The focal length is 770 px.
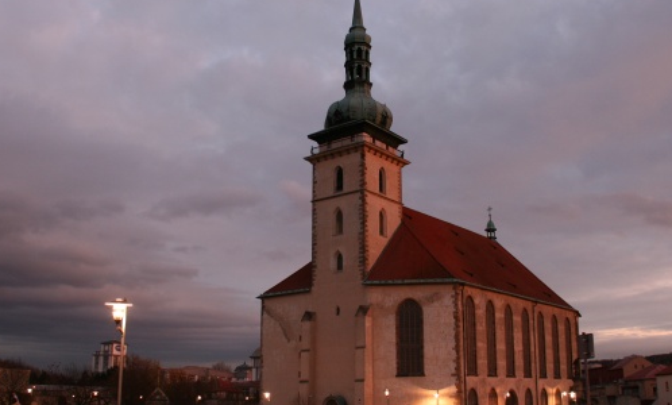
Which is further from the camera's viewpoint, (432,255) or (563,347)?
(563,347)

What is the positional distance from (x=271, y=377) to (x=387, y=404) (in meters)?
12.4

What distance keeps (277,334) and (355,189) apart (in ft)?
43.6

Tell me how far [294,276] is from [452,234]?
1668 centimetres

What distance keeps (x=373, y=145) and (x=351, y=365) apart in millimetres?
16773

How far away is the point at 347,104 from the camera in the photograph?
60674 millimetres

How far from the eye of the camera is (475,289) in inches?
2280

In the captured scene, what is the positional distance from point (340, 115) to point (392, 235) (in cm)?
1034

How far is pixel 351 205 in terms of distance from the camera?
59033 mm

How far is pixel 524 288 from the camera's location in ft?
230

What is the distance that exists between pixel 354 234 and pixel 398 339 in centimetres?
864

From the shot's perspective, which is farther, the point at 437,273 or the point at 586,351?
the point at 437,273

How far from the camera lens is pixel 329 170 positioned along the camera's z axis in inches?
2414

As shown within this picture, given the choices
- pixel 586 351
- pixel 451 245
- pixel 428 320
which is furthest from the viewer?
pixel 451 245

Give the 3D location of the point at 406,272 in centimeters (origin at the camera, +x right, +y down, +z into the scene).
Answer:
(515, 505, 5601)

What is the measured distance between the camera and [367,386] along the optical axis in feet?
177

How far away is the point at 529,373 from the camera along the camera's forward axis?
65.8 m

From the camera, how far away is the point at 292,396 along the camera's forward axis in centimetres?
5902

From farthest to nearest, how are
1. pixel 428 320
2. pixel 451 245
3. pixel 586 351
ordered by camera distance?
pixel 451 245 → pixel 428 320 → pixel 586 351

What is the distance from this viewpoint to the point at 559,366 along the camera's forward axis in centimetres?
7225

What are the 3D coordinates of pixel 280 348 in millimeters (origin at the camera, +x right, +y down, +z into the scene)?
(-4418, 11564, 61048)

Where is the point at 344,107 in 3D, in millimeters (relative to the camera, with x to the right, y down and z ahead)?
(697, -7519, 60803)

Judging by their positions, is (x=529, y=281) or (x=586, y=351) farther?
(x=529, y=281)
